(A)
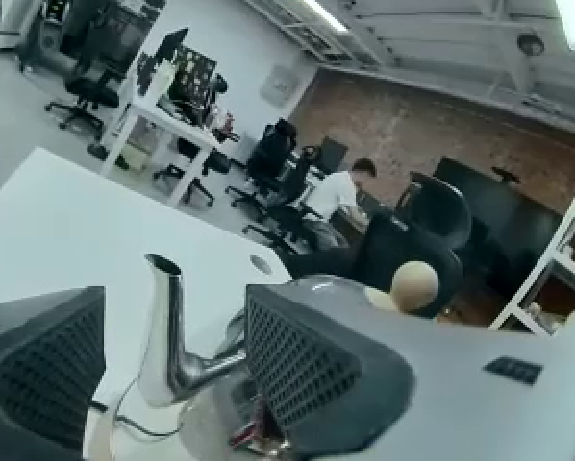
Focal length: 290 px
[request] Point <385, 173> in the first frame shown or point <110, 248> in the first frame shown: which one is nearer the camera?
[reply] point <110, 248> in the first frame shown
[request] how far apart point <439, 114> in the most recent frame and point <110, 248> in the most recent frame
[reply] 13.3ft
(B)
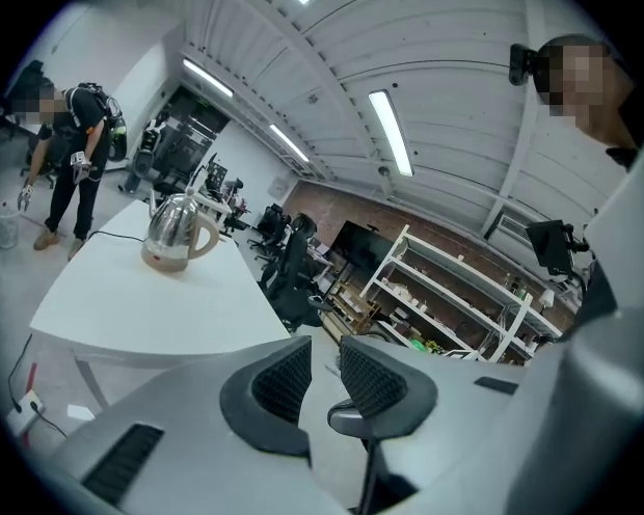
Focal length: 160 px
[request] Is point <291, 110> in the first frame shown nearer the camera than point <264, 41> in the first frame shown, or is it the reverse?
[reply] point <264, 41> in the first frame shown
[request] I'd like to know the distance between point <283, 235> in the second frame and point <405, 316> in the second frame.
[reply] 9.3ft
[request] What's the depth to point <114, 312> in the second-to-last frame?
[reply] 1.0ft
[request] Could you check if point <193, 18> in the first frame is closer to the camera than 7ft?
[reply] no
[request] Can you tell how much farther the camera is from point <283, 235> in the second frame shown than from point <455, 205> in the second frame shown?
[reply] 3.4ft
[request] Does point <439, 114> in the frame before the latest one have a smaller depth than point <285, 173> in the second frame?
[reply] yes
